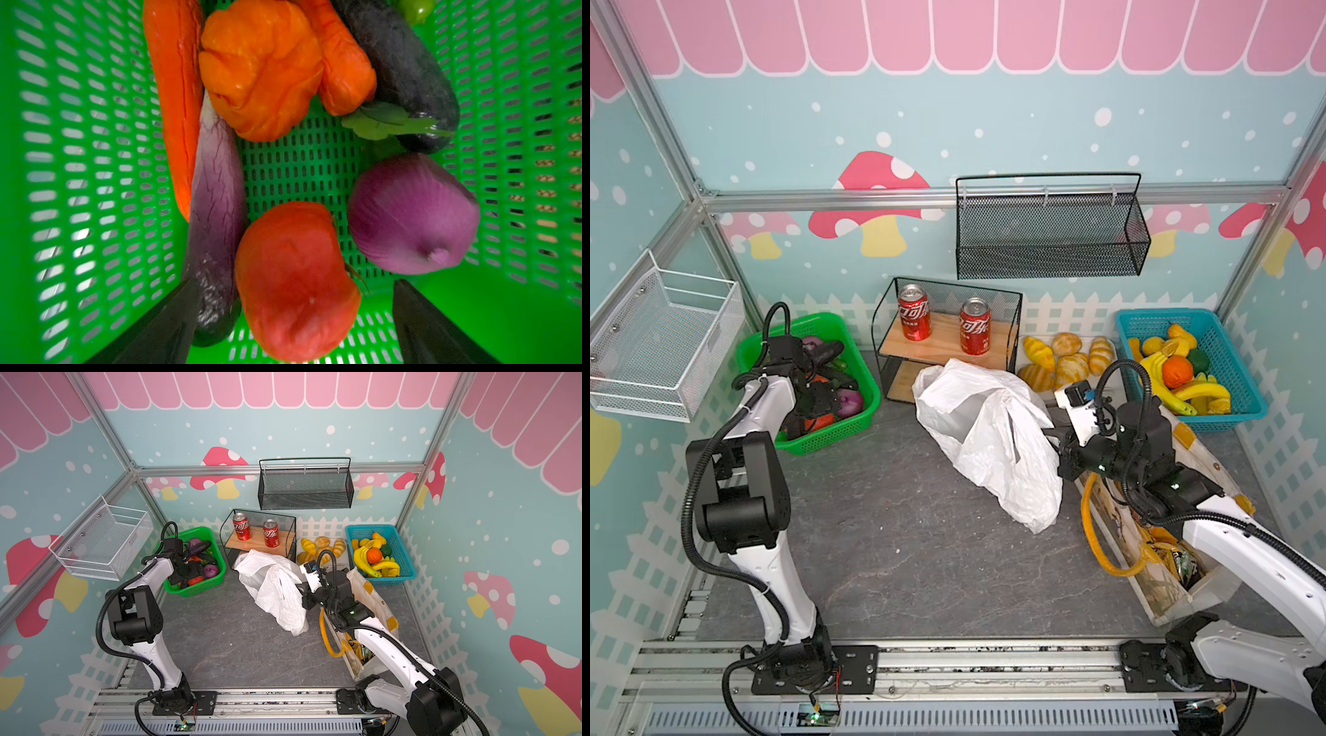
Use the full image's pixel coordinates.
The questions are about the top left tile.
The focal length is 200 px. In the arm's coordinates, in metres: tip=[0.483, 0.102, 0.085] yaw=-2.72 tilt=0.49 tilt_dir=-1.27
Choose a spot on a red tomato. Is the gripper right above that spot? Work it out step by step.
Red tomato: pixel (289, 252)
Spot straight below the gripper: (292, 293)
Offset right in the picture: about -0.001 m
Offset up in the picture: about 0.017 m
Picture right, in the arm's axes = (cos(yaw), sin(yaw)) = (cos(-2.72), sin(-2.72)) = (-0.912, -0.409)
Picture up, in the arm's axes = (-sin(yaw), cos(yaw)) = (0.409, -0.912)
Move = offset right * picture right + offset up * picture up = -0.001 * (-0.912, -0.409) + 0.017 * (0.409, -0.912) = (0.008, -0.015) m
New position = tip + move = (0.483, 0.102) + (0.008, -0.015) = (0.491, 0.087) m
Distance to move = sqrt(0.008^2 + (-0.015)^2) = 0.017 m
Lined up (within 0.02 m)? 0.017 < 0.02, so yes
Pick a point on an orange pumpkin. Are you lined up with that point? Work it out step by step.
Orange pumpkin: pixel (258, 69)
Spot straight below the gripper: (292, 293)
Offset right in the picture: about -0.016 m
Offset up in the picture: about 0.100 m
Picture right, in the arm's axes = (cos(yaw), sin(yaw)) = (cos(-2.72), sin(-2.72)) = (-0.912, -0.409)
Picture up, in the arm's axes = (-sin(yaw), cos(yaw)) = (0.409, -0.912)
Move = offset right * picture right + offset up * picture up = -0.016 * (-0.912, -0.409) + 0.100 * (0.409, -0.912) = (0.055, -0.085) m
New position = tip + move = (0.483, 0.102) + (0.055, -0.085) = (0.538, 0.017) m
Distance to move = sqrt(0.055^2 + (-0.085)^2) = 0.101 m
Lined up (within 0.02 m)? 0.101 >= 0.02, so no
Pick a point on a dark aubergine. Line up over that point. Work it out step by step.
Dark aubergine: pixel (406, 69)
Spot straight below the gripper: (292, 293)
Offset right in the picture: about 0.074 m
Offset up in the picture: about 0.114 m
Picture right, in the arm's axes = (cos(yaw), sin(yaw)) = (cos(-2.72), sin(-2.72)) = (-0.912, -0.409)
Picture up, in the arm's axes = (-sin(yaw), cos(yaw)) = (0.409, -0.912)
Move = offset right * picture right + offset up * picture up = 0.074 * (-0.912, -0.409) + 0.114 * (0.409, -0.912) = (-0.021, -0.134) m
New position = tip + move = (0.483, 0.102) + (-0.021, -0.134) = (0.462, -0.032) m
Distance to move = sqrt((-0.021)^2 + (-0.134)^2) = 0.136 m
Lined up already (within 0.02 m)? 0.136 >= 0.02, so no
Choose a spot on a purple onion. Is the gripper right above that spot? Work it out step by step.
Purple onion: pixel (412, 214)
Spot straight below the gripper: (292, 293)
Offset right in the picture: about 0.064 m
Offset up in the picture: about 0.032 m
Picture right, in the arm's axes = (cos(yaw), sin(yaw)) = (cos(-2.72), sin(-2.72)) = (-0.912, -0.409)
Picture up, in the arm's axes = (-sin(yaw), cos(yaw)) = (0.409, -0.912)
Move = offset right * picture right + offset up * picture up = 0.064 * (-0.912, -0.409) + 0.032 * (0.409, -0.912) = (-0.045, -0.055) m
New position = tip + move = (0.483, 0.102) + (-0.045, -0.055) = (0.438, 0.047) m
Distance to move = sqrt((-0.045)^2 + (-0.055)^2) = 0.071 m
Lined up (within 0.02 m)? 0.071 >= 0.02, so no
